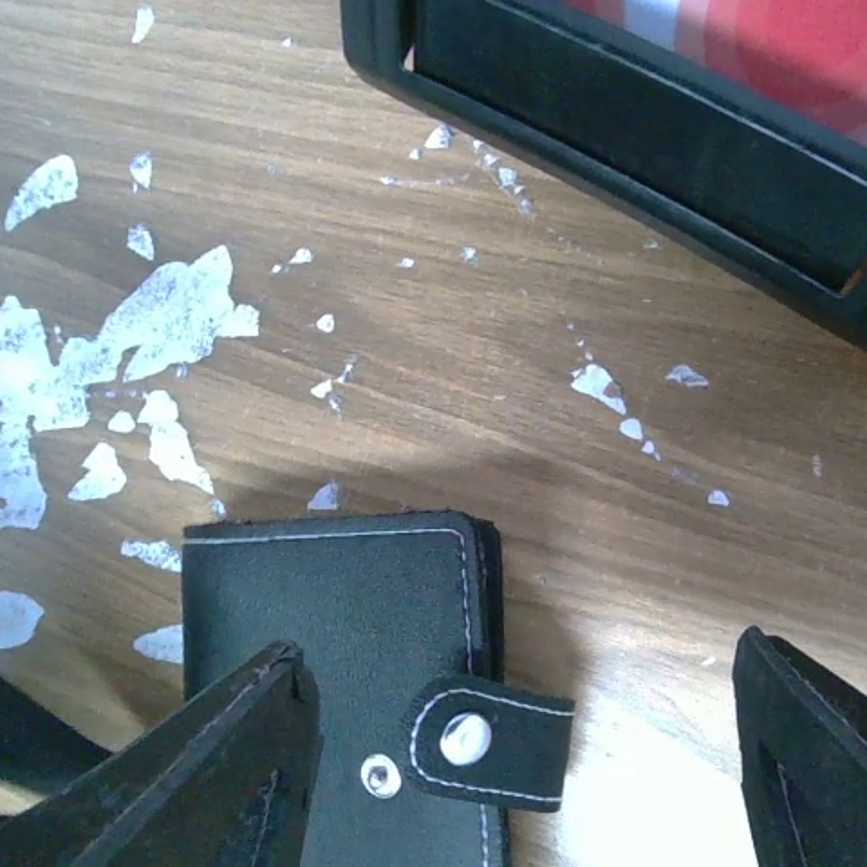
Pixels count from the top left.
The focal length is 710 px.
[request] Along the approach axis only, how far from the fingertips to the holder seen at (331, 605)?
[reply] Roughly 0.044 m ahead of the tips.
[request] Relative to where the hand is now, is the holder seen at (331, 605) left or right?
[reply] I'd say left.
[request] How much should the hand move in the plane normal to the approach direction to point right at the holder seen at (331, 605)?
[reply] Go 0.040 m left and 0.024 m down.
